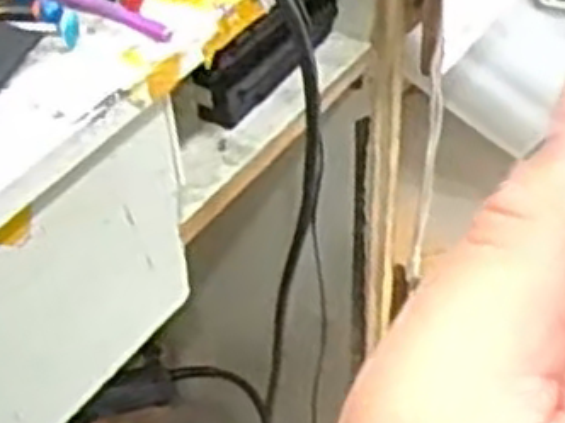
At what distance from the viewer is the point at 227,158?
0.743 metres

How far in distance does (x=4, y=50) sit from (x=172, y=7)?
0.283ft

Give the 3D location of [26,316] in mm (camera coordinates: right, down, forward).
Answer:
(-124, 51, 565)

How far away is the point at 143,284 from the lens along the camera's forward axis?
0.644m

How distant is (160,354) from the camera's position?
3.989 ft

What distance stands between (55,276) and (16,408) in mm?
71

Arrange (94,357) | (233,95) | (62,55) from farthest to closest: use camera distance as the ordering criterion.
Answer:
(233,95), (94,357), (62,55)

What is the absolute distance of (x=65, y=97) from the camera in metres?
0.537

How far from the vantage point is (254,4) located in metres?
0.610

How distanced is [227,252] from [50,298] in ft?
2.164

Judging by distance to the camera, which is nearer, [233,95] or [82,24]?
[82,24]

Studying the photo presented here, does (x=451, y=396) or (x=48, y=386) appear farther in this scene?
(x=48, y=386)

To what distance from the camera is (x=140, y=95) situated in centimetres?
55.3

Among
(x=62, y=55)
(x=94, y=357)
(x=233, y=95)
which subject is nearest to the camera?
(x=62, y=55)

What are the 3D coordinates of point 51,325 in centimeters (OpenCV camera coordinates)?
(-11.6, 5.7, 58.7)

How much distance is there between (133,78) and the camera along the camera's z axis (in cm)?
54.9

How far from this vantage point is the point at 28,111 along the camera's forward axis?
531 mm

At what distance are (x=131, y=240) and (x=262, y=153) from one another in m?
0.158

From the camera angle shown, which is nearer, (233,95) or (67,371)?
(67,371)

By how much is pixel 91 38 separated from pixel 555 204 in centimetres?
43.4

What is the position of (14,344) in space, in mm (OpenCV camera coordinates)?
(-130, 64, 565)

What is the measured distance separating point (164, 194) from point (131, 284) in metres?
0.053

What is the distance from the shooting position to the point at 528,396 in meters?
0.162
